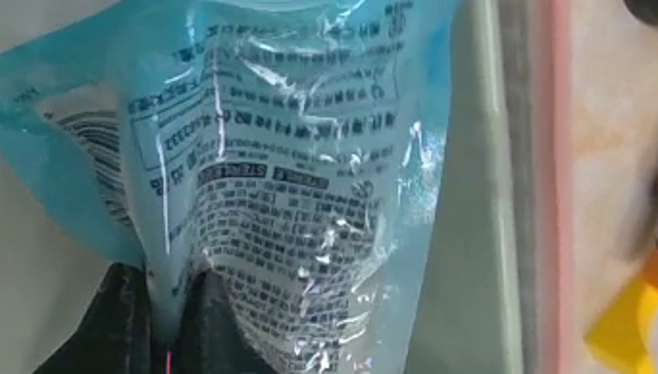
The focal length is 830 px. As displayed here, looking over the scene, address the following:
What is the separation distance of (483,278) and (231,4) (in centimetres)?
9.1

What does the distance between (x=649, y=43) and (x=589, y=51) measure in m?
0.036

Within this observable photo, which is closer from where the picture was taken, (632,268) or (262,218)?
(262,218)

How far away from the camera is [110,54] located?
0.372 feet

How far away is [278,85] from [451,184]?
0.057 m

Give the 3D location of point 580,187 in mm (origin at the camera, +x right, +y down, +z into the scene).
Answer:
(94, 0, 345)

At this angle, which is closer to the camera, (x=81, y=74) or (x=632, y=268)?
(x=81, y=74)

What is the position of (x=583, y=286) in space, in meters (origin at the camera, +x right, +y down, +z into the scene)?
(0.105, 0.042, 0.379)

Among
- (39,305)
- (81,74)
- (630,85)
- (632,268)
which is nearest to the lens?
(81,74)

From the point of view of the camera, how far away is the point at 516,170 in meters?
0.158

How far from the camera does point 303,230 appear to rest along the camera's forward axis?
136 mm

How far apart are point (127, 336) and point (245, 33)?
0.148 feet

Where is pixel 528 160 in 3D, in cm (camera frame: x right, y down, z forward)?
(3.4, -0.5, 15.6)

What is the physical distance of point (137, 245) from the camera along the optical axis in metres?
0.125

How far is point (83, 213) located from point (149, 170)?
17 mm

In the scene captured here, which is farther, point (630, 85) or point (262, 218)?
point (630, 85)

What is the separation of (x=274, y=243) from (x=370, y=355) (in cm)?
3.2

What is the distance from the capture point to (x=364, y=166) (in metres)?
0.135

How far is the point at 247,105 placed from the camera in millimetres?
123

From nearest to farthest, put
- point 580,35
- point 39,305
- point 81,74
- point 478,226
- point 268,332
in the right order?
point 81,74 → point 268,332 → point 478,226 → point 39,305 → point 580,35

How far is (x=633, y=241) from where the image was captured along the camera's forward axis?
39.3cm

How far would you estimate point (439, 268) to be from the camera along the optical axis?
0.622ft

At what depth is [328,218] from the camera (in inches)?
5.40
